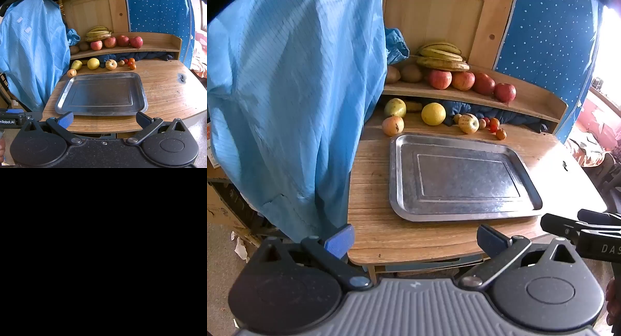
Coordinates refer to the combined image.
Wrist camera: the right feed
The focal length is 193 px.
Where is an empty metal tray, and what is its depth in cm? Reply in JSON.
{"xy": [398, 181], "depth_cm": 31.6}
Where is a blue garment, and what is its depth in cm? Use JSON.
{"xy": [292, 103], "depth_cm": 21.4}
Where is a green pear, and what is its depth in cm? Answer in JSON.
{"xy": [395, 108], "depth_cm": 41.1}
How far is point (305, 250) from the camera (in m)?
0.077
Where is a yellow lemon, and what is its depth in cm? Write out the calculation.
Pixel: (433, 114)
Endpoints: (421, 117), (445, 111)
Apparent size = √((445 − 421)² + (117 − 111)²) = 25 px
Real size ≈ 5.9 cm
Distance from the camera = focal length × real size ÷ apparent size = 193 × 5.9 ÷ 25 = 45.5 cm
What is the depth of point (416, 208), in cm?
29.3
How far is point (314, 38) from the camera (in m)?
0.166
